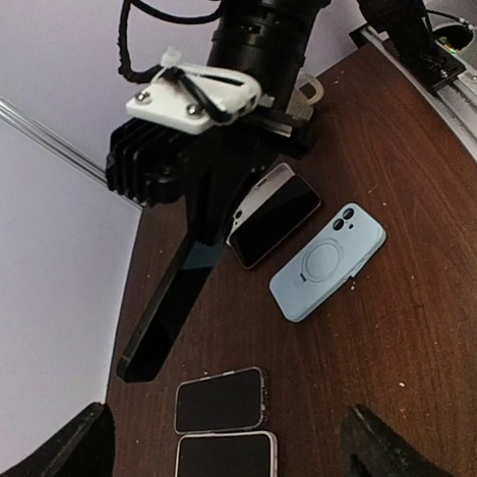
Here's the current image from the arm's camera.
**Fingertips to the long dark bar at x=171, y=304: how far in mm? Number only.**
117

